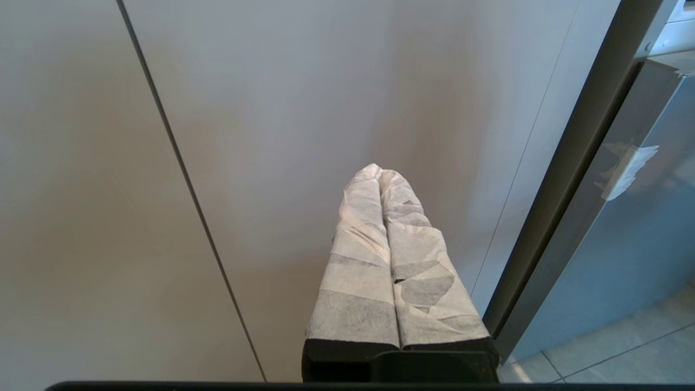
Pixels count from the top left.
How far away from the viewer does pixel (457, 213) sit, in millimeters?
548 millimeters.
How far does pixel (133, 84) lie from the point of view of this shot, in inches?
11.1 inches.
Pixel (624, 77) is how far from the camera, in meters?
0.459 meters.
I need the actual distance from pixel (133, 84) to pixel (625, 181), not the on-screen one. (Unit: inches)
24.1 inches.
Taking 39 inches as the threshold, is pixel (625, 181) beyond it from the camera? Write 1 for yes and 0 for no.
0
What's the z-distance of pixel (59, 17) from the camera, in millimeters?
240 millimeters.
